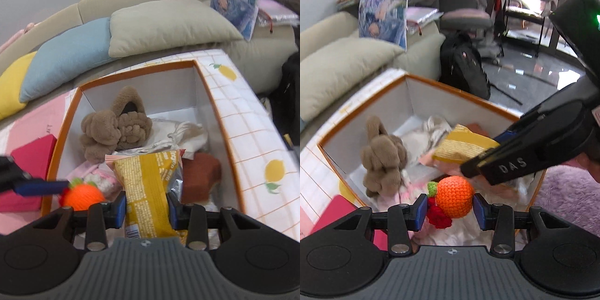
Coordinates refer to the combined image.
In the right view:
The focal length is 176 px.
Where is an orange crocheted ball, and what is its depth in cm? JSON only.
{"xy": [454, 197], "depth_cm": 14.0}
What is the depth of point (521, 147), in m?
0.098
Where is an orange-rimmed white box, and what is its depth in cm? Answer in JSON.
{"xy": [409, 96], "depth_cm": 35.4}
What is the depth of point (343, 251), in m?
0.051
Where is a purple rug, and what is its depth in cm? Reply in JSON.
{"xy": [592, 210], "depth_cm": 16.6}
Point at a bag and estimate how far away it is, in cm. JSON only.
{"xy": [463, 147], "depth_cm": 19.0}
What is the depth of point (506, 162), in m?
0.111
